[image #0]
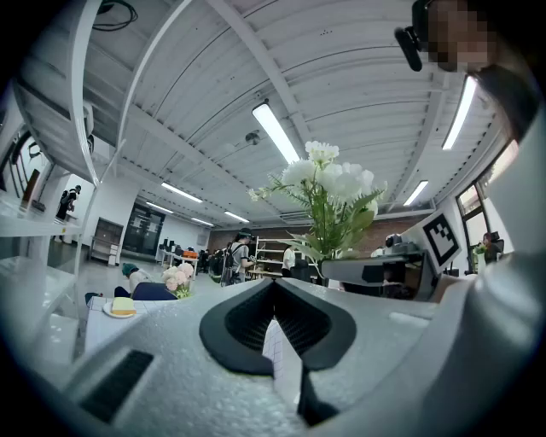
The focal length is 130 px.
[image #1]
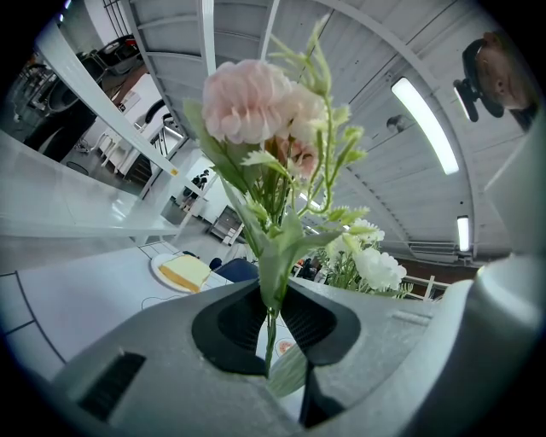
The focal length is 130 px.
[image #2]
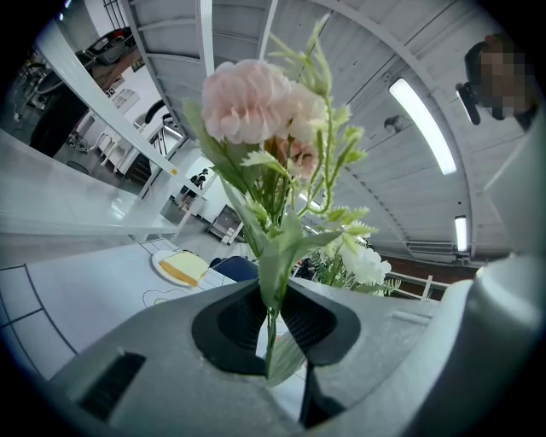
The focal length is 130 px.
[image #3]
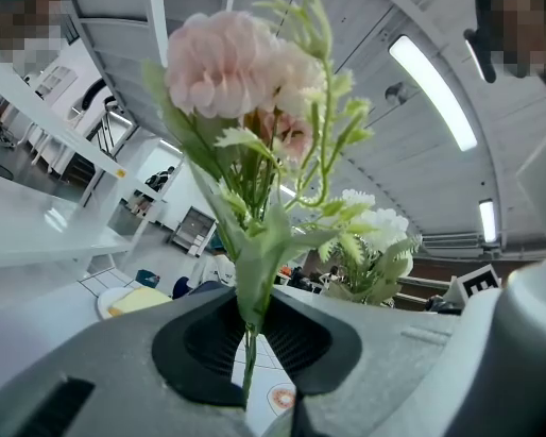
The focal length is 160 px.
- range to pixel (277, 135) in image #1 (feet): 0.3
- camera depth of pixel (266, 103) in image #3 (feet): 0.3
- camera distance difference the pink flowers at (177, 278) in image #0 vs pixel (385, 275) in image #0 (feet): 0.8
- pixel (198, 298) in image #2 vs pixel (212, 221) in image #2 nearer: pixel (198, 298) in image #2
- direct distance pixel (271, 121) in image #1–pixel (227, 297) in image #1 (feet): 0.4
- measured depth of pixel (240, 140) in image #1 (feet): 0.3
